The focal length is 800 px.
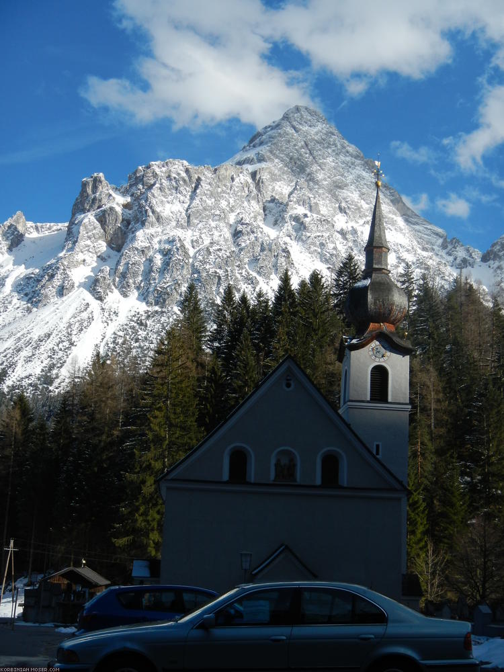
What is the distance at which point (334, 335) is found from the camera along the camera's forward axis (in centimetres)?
6228

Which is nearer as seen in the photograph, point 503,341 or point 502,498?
point 502,498

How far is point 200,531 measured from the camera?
24.8 meters

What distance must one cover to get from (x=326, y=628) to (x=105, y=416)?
50.6 meters

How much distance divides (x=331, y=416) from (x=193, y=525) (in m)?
5.56

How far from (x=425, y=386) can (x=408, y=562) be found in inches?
669

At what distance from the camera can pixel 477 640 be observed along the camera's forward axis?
20.0 m

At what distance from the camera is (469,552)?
40219mm

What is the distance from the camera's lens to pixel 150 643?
866 cm

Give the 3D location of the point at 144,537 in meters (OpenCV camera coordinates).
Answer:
(-5.73, 10.76, 43.03)

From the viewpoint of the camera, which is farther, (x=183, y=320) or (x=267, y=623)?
(x=183, y=320)

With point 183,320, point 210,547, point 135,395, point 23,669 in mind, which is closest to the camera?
point 23,669

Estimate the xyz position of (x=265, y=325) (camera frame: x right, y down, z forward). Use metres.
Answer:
(1.03, -0.82, 63.25)

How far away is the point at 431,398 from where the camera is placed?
5562cm

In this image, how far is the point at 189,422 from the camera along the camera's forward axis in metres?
46.8

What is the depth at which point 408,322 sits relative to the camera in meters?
78.2

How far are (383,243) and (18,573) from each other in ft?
129

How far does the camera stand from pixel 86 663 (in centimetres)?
869

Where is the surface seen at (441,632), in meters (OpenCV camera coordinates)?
(2.08, 3.25, 8.80)

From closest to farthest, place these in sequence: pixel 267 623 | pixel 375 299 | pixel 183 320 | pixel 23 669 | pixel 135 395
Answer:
pixel 267 623
pixel 23 669
pixel 375 299
pixel 135 395
pixel 183 320

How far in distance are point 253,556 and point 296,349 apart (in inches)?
1186

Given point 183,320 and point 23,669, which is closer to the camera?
point 23,669

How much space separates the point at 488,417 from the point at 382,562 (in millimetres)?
31122
